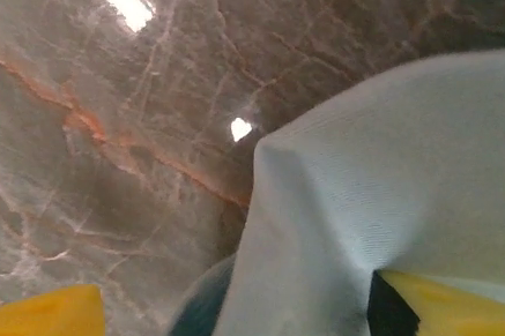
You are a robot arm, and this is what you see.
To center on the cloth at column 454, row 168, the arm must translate right.
